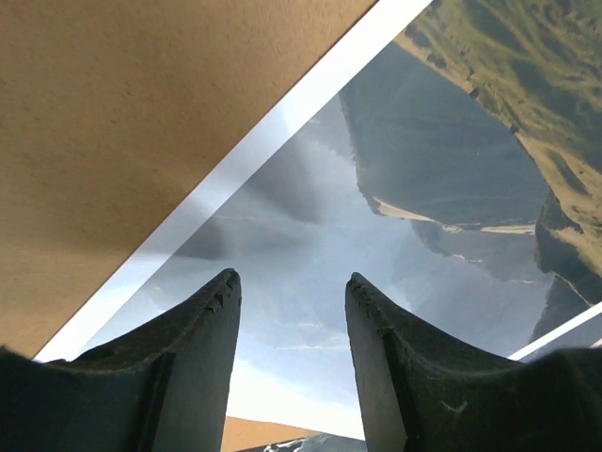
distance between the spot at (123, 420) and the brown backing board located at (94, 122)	82 millimeters
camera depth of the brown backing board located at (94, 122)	108 millimeters
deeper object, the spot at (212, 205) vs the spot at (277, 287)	the spot at (277, 287)
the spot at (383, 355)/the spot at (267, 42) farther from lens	the spot at (267, 42)
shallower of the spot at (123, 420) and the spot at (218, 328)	the spot at (123, 420)
